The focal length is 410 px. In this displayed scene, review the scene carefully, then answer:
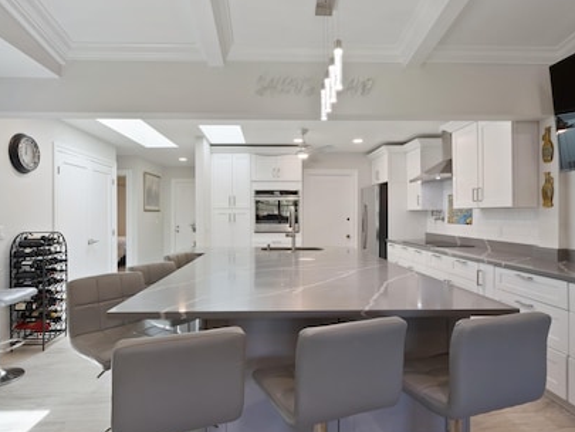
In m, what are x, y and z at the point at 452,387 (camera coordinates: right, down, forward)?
(0.53, 0.55, 1.32)

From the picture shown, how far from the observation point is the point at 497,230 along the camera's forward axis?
167 inches

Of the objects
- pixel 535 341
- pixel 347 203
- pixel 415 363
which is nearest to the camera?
pixel 535 341

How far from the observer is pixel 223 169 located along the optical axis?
6.39 meters

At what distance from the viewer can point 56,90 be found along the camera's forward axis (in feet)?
10.3

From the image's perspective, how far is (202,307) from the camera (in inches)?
57.5

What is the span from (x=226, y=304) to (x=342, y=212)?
18.9 ft

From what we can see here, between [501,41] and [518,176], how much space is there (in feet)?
3.58

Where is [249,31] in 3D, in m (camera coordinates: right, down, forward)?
(-0.27, -1.29, 2.89)

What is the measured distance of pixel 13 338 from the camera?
3.81 metres

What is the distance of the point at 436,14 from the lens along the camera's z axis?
2469 mm

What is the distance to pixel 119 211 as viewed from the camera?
29.8 feet

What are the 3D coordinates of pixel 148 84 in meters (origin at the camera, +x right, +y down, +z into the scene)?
(-1.09, -1.02, 3.19)

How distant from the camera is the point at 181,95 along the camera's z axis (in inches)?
126

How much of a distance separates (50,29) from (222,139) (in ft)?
10.8

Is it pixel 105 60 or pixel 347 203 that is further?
pixel 347 203

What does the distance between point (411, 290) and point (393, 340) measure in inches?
21.2

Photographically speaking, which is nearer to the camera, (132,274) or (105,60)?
(132,274)

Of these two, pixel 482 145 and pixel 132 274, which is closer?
pixel 132 274

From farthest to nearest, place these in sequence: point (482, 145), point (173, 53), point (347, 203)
point (347, 203), point (482, 145), point (173, 53)

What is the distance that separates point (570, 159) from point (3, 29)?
383 centimetres

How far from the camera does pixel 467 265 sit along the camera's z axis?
3746mm

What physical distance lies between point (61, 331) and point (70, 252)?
1082mm
